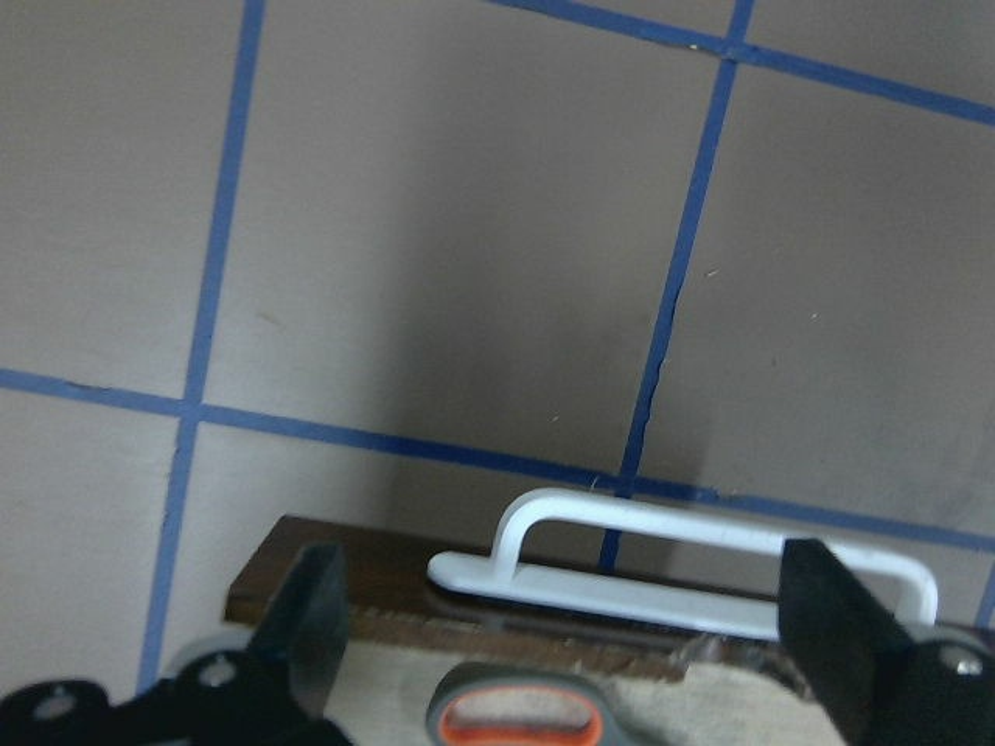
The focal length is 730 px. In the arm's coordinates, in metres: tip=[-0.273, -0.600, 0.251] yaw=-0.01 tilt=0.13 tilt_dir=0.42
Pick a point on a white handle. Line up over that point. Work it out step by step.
White handle: pixel (499, 575)
Where the gripper would land: (491, 375)
Offset right in the picture ≈ -0.009 m
Offset up in the picture ≈ -0.042 m
Picture right, in the arm's axes = (cos(yaw), sin(yaw)) = (cos(-0.01), sin(-0.01)) = (1.000, -0.010)
Picture up, in the arm's axes = (-sin(yaw), cos(yaw)) = (0.010, 1.000)
Move = offset right · picture right + offset up · picture up = -0.009 · (1.000, -0.010) + (-0.042) · (0.010, 1.000) = (-0.009, -0.042) m
Target = tip + move = (-0.273, -0.600) + (-0.009, -0.042) = (-0.282, -0.642) m
Distance to move = √((-0.009)² + (-0.042)²) = 0.043 m
Lined up before moving (within 0.02 m)? 0.043 ≥ 0.02, so no
